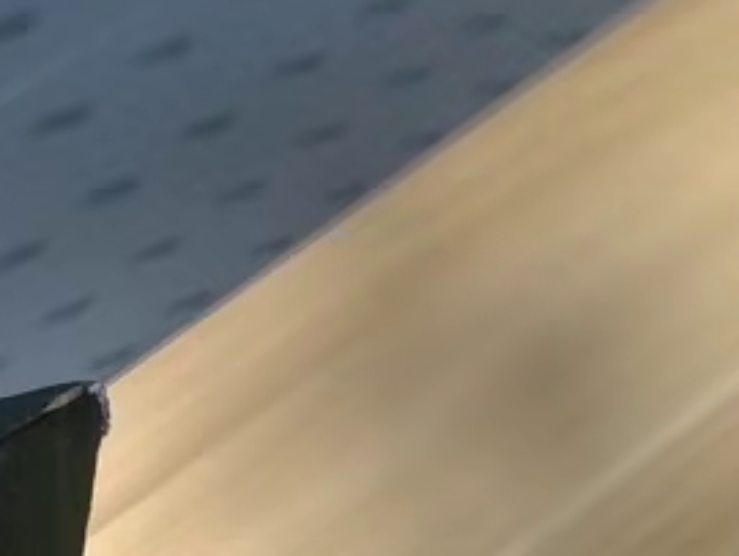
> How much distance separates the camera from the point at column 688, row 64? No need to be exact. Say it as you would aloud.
two hundred seventy-four millimetres
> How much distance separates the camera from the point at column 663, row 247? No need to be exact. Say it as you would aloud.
two hundred fifty-four millimetres
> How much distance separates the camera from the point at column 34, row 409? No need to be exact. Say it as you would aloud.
eighty-nine millimetres
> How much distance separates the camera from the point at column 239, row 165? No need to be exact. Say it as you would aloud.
two hundred sixty millimetres
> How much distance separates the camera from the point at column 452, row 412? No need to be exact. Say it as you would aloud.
two hundred forty-three millimetres
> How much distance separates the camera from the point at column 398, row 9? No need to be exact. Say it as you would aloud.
two hundred fifty-five millimetres
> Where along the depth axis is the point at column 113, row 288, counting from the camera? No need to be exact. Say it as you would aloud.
two hundred sixty-two millimetres
